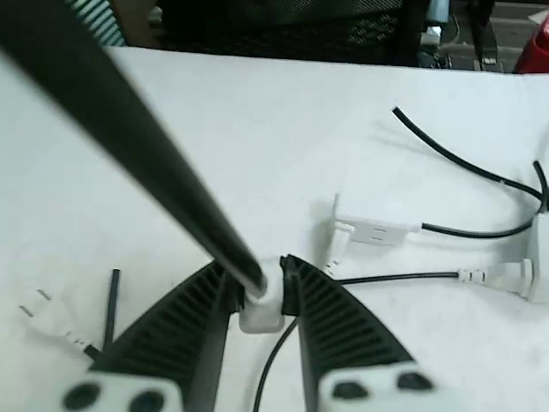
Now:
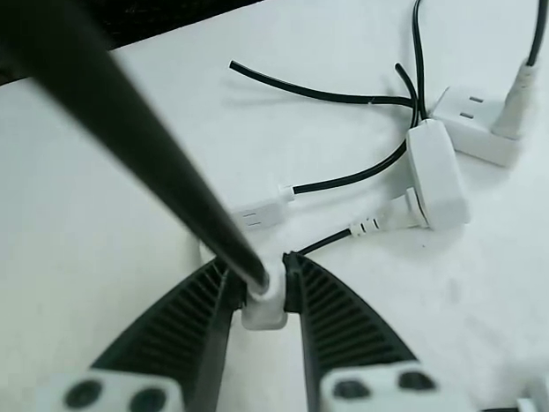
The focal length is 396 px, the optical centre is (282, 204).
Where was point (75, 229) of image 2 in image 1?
[222, 185]
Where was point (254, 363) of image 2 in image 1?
hidden
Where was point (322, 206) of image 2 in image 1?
[436, 247]
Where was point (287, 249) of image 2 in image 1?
[397, 268]
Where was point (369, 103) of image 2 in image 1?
[501, 182]
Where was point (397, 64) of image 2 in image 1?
[536, 162]
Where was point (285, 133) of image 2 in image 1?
[419, 179]
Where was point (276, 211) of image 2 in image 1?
[401, 235]
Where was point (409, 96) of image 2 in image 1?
[539, 189]
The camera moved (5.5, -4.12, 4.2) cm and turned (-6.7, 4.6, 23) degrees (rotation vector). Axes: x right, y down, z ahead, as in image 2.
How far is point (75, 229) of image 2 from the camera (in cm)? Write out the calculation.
Match in image 1: (222, 185)
Lens distortion: small
Corrected for the turn = (222, 185) rotated by (6.7, -4.6, -23) degrees = (177, 171)
Parallax in x = 177 - 75 = 102 px
Pixels from centre = 177 - 282 = -105 px
Depth = (focal length · move right - pixels from centre · move ahead) / parallax = (396 · 5.5 - (-105) · 4.2) / 102 = (2178 - (-441)) / 102 = 2619 / 102 = 25.7 cm
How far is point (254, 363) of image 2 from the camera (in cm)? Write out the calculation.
Match in image 1: hidden, so can't triangulate
Depth ≈ 19.6 cm
